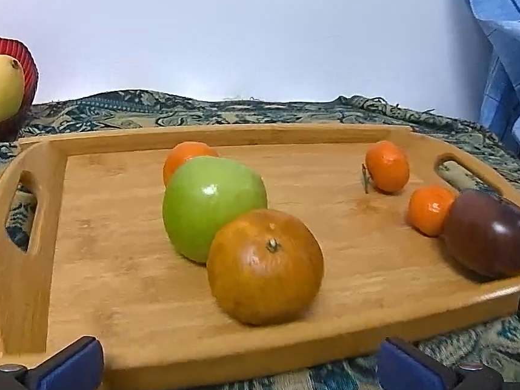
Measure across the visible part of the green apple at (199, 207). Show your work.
Actual size ≈ 5.7 cm
Opposite edges: (168, 236), (245, 166)
Size in pixels = √((245 − 168)² + (236 − 166)²) = 104 px
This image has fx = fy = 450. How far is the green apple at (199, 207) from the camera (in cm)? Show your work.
Depth = focal length × actual size / size in pixels = 450 × 5.7 / 104 = 24.7 cm
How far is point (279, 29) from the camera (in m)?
0.664
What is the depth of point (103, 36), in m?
0.613
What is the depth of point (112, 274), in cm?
24.5
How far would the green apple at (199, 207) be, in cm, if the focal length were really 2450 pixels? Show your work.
Depth = focal length × actual size / size in pixels = 2450 × 5.7 / 104 = 134.3 cm
